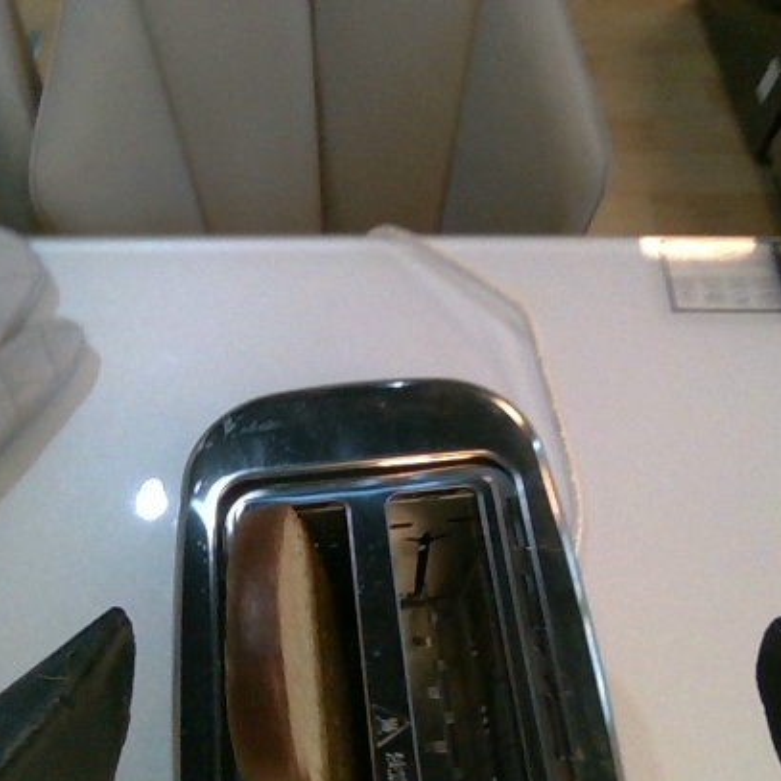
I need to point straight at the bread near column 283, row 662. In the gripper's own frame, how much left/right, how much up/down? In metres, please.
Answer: 0.035 m to the left and 0.082 m down
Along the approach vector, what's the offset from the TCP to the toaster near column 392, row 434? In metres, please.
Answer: 0.204 m
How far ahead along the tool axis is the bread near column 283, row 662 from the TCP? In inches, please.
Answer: 3.1 in
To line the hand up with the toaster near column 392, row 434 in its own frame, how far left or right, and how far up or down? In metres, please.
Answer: 0.004 m to the left and 0.075 m down
